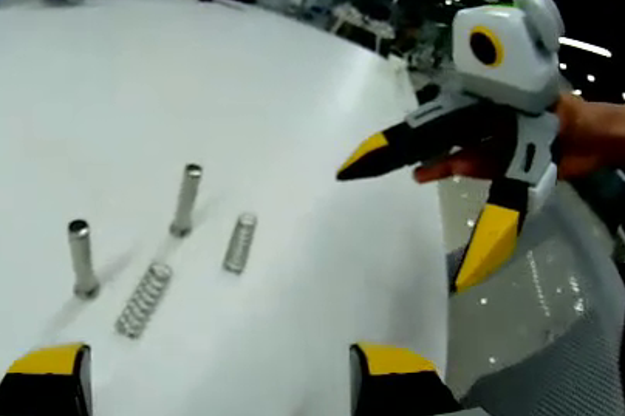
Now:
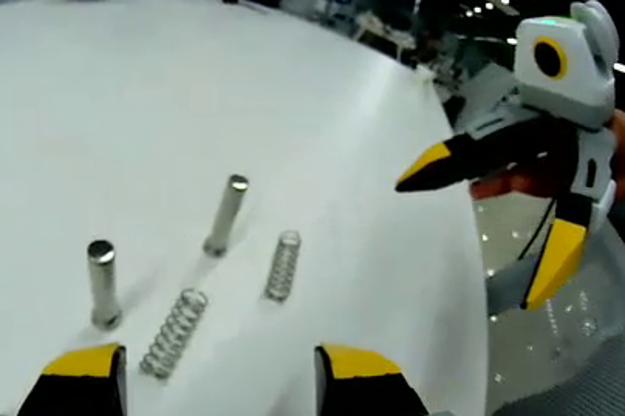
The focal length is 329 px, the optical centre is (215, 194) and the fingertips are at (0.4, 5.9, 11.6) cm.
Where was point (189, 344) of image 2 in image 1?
[157, 309]
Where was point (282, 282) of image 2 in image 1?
[239, 257]
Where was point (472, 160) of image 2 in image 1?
[411, 147]
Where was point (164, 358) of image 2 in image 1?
[135, 320]
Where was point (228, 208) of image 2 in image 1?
[187, 193]
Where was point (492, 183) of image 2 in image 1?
[435, 168]
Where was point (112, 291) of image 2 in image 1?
[89, 265]
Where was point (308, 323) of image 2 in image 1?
[265, 295]
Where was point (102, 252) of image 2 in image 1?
[79, 229]
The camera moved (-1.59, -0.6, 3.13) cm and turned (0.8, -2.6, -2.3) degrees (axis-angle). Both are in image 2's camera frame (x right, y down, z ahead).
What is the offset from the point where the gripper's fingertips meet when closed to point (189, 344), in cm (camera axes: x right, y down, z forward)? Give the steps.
Same point in image 1: (157, 309)
Lens distortion: too large to triangulate
Depth ≈ 15.9 cm
Right of the camera ≈ -1.4 cm
Down from the camera ≈ 7.8 cm
Offset = (right, down, depth) - fingertips = (-1.4, 7.8, 15.9) - (0.4, 5.9, 11.6) = (-1.8, 1.9, 4.3) cm
Between the fingers? no
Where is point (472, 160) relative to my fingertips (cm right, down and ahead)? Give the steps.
Same point in image 1: (411, 147)
Lens distortion: too large to triangulate
Depth ≈ 17.2 cm
Right of the camera ≈ 17.4 cm
Down from the camera ≈ -2.4 cm
Offset = (right, down, depth) - fingertips = (17.4, -2.4, 17.2) - (0.4, 5.9, 11.6) = (17.0, -8.3, 5.6) cm
Between the fingers? no
